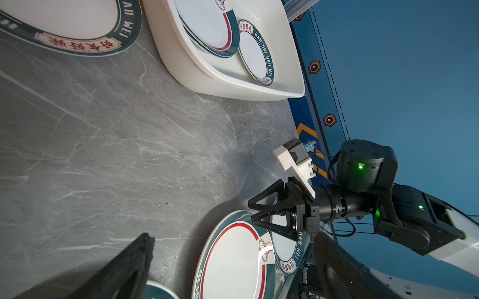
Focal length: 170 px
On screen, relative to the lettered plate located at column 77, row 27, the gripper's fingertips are lower.
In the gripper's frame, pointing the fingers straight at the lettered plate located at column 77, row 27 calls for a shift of 180 millimetres to the left and 117 millimetres up.
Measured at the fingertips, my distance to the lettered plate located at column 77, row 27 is 277 millimetres.
